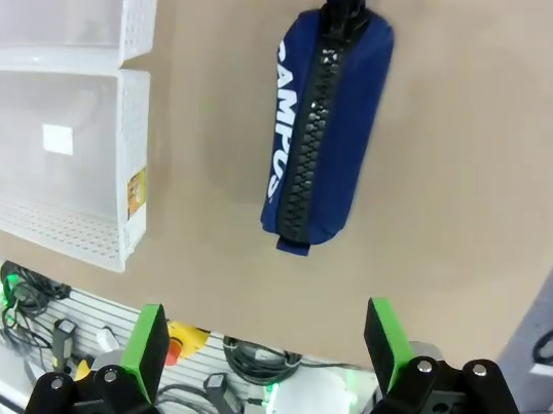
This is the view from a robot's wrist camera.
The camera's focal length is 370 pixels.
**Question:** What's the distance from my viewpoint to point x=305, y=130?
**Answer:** Approximately 0.25 m

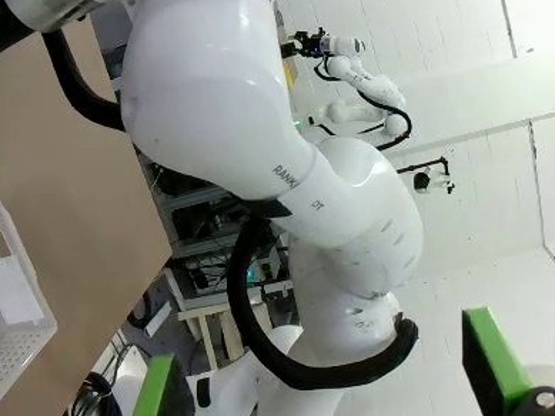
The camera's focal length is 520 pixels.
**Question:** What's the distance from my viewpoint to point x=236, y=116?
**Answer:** Approximately 0.28 m

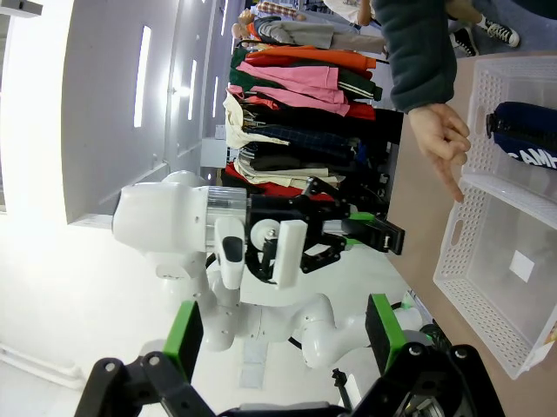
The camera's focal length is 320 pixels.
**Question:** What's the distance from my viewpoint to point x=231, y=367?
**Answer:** Approximately 2.25 m

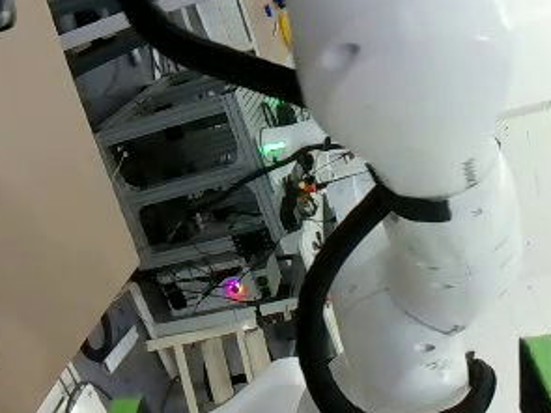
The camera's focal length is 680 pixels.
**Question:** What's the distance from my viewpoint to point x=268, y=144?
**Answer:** Approximately 2.49 m

